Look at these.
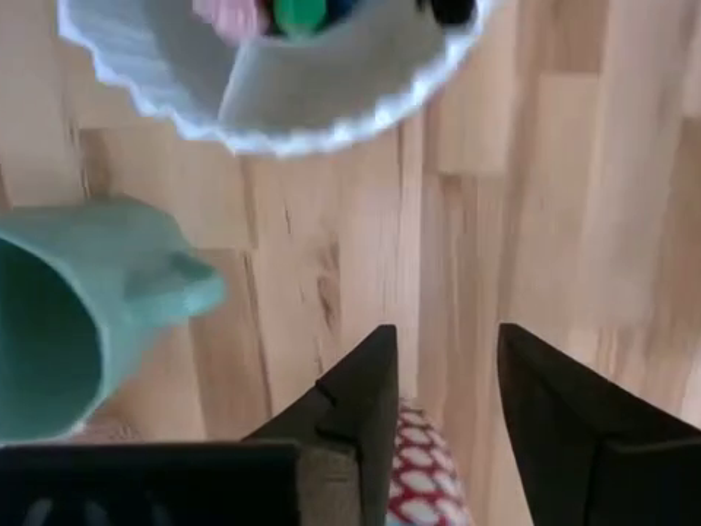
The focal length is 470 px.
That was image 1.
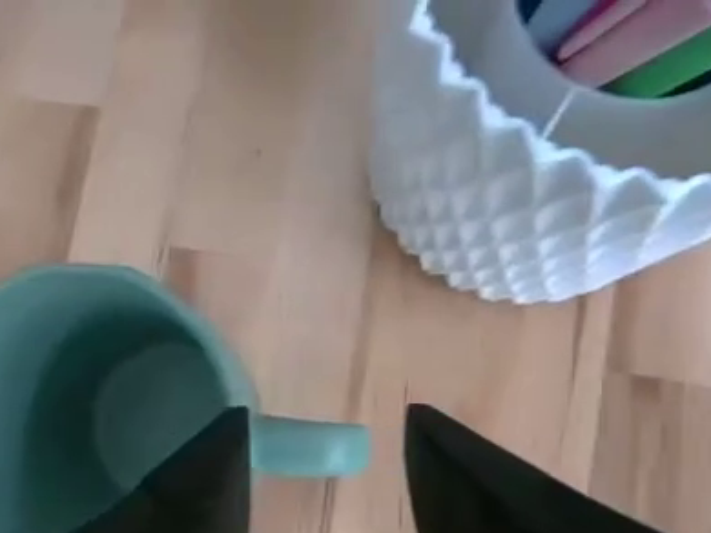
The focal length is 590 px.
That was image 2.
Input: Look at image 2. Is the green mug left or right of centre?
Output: left
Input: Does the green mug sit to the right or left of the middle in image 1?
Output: left
